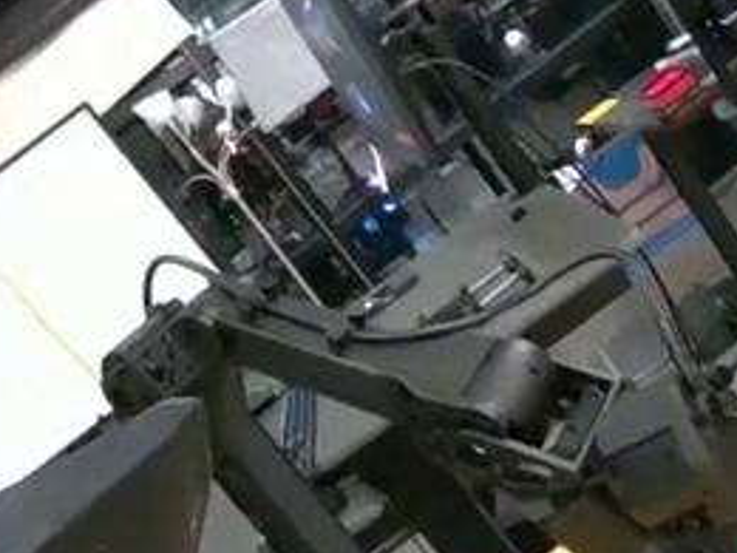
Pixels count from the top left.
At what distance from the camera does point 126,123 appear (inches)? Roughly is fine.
About 135 in.

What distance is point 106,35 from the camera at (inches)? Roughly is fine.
About 139 in.

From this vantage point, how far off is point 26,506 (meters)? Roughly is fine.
About 0.08 m.

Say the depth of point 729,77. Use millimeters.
About 2237 mm.

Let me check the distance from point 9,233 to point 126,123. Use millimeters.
About 575 mm.

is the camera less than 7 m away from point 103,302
Yes.

